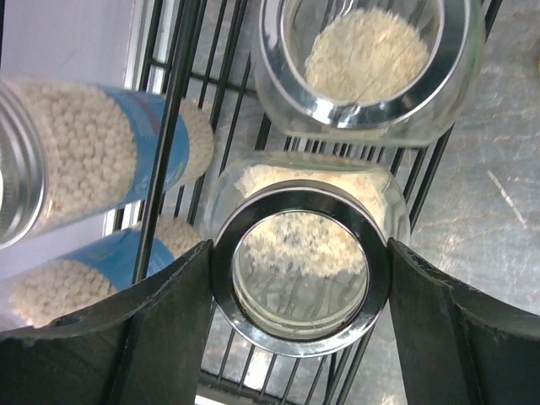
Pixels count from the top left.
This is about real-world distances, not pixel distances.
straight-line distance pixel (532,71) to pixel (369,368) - 13.8 in
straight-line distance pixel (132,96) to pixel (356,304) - 5.4 in
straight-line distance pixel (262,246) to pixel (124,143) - 2.8 in
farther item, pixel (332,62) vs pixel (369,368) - Pixel (369,368)
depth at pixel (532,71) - 12.1 in
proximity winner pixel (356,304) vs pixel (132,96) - Pixel (356,304)
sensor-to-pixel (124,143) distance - 6.1 in
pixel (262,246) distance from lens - 5.6 in
